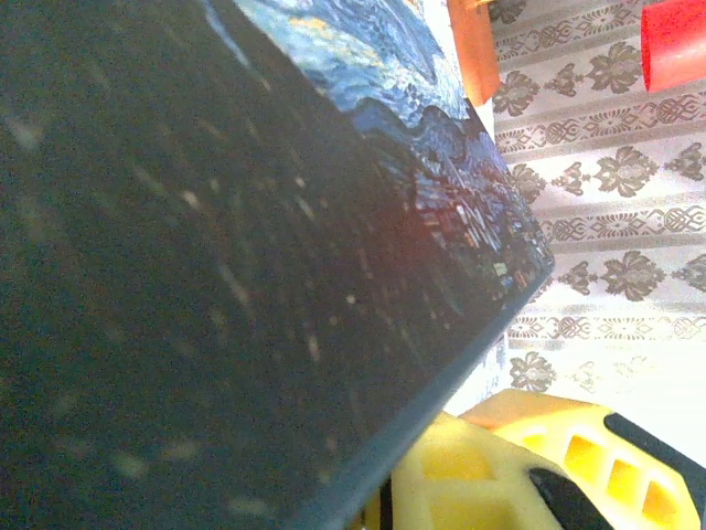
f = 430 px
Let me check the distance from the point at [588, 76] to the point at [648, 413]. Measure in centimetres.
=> About 47 cm
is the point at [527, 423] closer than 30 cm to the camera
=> Yep
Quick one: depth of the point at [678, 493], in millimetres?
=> About 111 mm
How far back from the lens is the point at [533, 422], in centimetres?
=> About 11 cm
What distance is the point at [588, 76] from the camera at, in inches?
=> About 23 in
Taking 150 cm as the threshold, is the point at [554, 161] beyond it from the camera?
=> Nope
